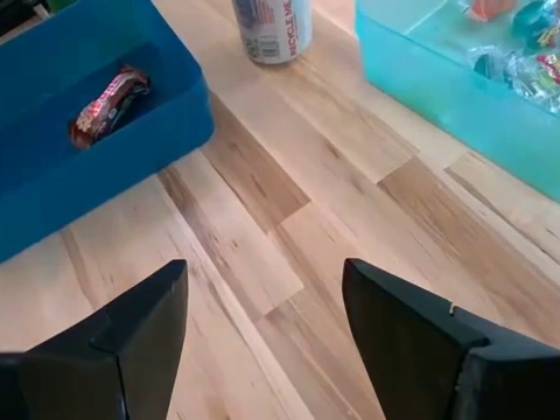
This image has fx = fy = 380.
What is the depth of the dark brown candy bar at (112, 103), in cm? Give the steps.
Physical size ≈ 9.5 cm
Endpoints: (74, 144), (143, 72)
Size in the image = √((143 - 74)² + (144 - 72)²) = 100 px
Depth = focal length × physical size / size in the image = 380 × 9.5 / 100 = 36.1 cm
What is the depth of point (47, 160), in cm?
37.3
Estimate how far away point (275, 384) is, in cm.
23.8
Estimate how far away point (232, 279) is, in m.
0.28
